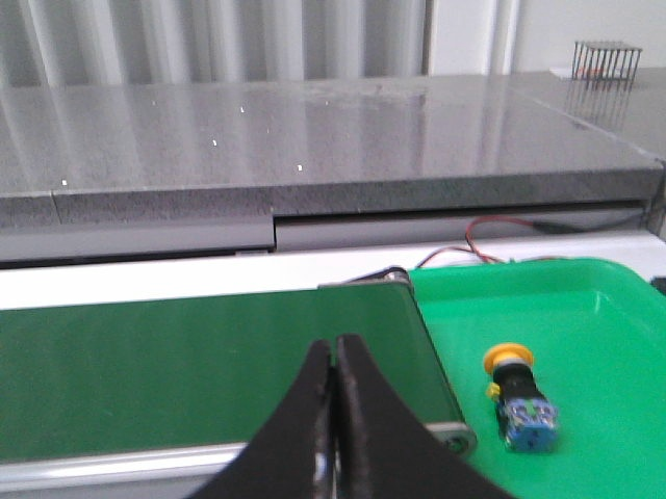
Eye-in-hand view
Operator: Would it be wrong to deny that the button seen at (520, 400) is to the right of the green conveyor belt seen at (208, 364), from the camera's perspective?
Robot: yes
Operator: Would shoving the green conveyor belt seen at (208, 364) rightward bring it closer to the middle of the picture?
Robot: yes
